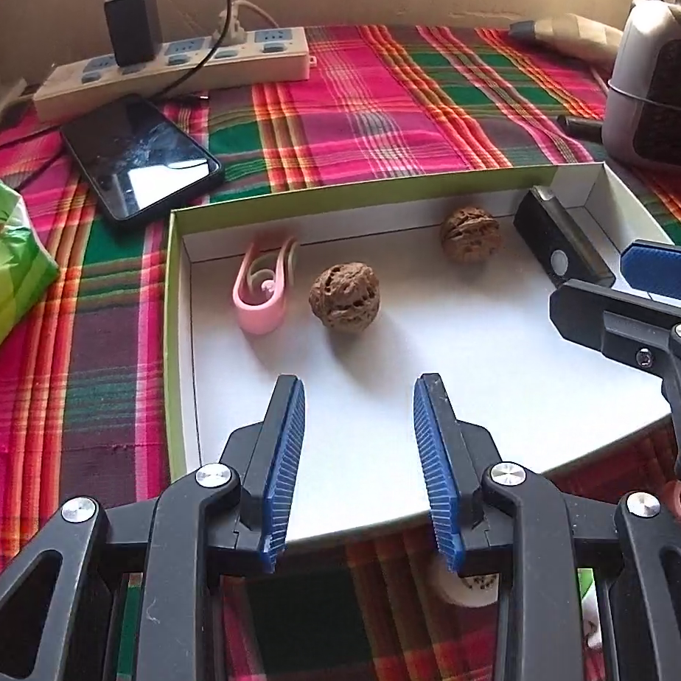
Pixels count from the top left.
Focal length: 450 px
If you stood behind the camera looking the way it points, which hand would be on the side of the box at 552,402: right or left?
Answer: right
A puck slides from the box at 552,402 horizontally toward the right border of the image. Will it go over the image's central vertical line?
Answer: no
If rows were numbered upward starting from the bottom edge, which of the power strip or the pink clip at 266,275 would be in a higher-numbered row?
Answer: the power strip
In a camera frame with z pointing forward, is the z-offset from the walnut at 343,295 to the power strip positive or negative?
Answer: positive
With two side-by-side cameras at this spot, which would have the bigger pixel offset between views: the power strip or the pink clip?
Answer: the pink clip
